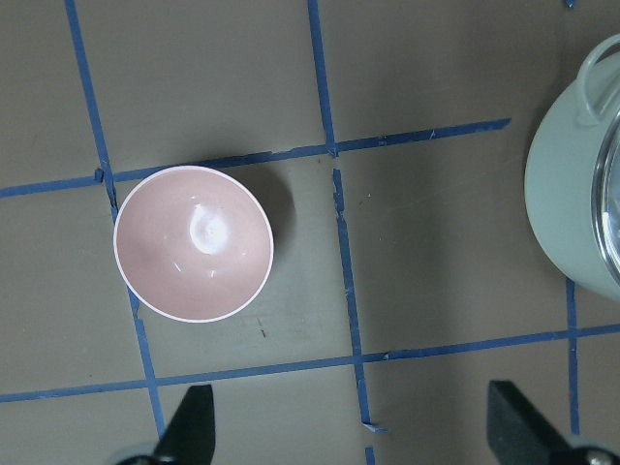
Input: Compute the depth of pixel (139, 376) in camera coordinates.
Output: around 516 mm
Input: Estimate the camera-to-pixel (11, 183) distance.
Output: around 477 mm
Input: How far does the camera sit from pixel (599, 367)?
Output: around 503 mm
